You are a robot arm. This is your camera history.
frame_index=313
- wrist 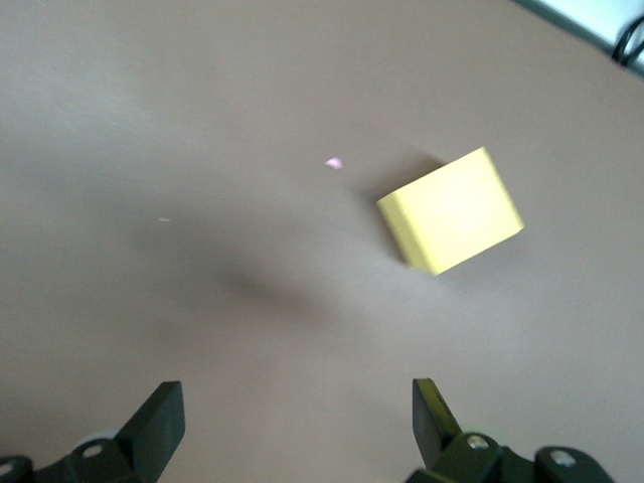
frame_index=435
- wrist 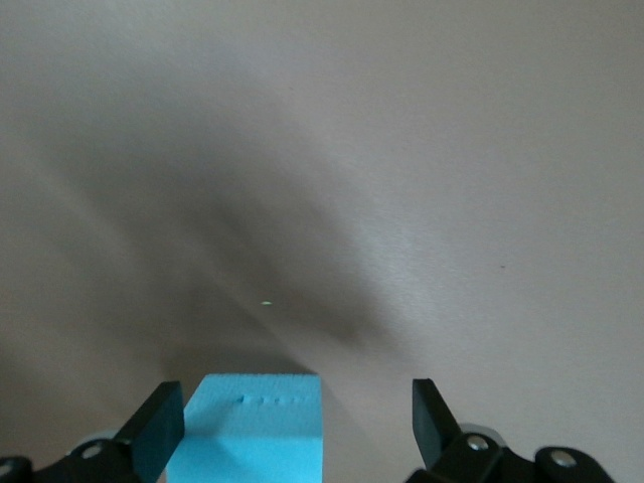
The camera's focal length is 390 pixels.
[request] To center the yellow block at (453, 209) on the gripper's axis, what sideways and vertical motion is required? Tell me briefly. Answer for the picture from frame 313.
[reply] Slide 3.7 in to the right and 2.8 in up.
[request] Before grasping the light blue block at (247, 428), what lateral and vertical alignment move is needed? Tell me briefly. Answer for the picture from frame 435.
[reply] Translate 0.7 in to the left and 0.4 in down.
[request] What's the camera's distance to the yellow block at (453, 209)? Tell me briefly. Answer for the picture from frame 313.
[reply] Estimated at 9.8 in.
